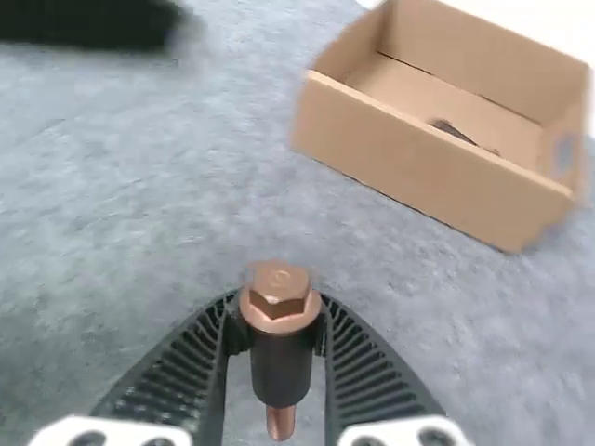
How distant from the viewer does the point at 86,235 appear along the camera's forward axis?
253mm

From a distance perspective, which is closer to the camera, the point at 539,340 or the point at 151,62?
the point at 539,340

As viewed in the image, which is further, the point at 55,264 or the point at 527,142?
the point at 527,142

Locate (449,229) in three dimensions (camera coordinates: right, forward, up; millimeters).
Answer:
(106, 311, -4)

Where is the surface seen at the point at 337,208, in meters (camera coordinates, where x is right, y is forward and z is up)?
(0.023, 0.303, 0.011)

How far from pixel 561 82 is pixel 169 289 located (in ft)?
1.244

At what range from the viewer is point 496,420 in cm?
23.2

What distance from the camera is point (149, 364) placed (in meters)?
0.090

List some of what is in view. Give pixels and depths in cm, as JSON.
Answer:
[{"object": "bolt", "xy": [280, 295], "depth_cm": 11.1}, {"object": "sleeve", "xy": [281, 357], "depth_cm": 12.0}]

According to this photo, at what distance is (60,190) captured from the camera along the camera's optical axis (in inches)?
10.54

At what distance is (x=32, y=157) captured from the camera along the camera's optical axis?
0.278 meters

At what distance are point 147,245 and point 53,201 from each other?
0.067 meters

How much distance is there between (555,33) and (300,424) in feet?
1.358

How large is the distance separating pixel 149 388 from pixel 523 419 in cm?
22.8

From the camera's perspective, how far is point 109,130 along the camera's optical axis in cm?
30.5

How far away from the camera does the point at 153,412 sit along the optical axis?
0.079m

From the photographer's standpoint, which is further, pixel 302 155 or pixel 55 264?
pixel 302 155

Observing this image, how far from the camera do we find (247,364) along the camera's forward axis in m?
0.226
